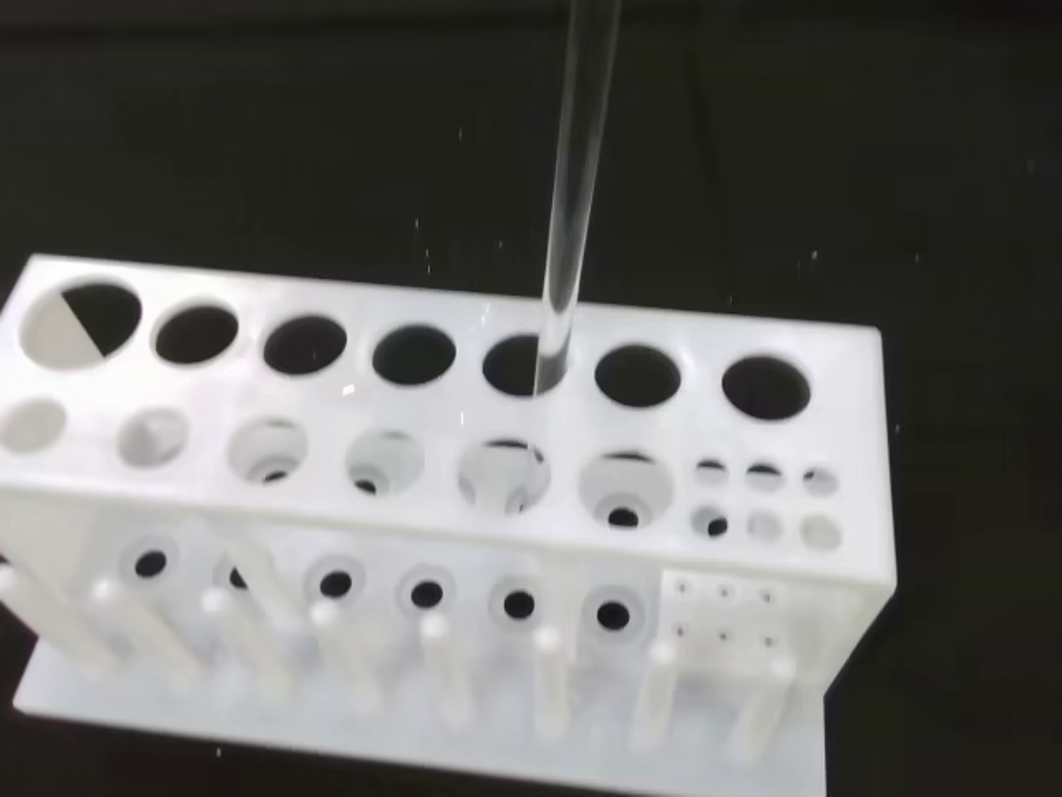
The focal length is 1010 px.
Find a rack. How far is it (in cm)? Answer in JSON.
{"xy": [448, 500], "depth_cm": 23.2}
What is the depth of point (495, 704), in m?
0.29
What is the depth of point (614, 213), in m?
0.40
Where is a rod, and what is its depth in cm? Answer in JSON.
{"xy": [574, 183], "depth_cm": 19.6}
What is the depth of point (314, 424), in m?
0.24
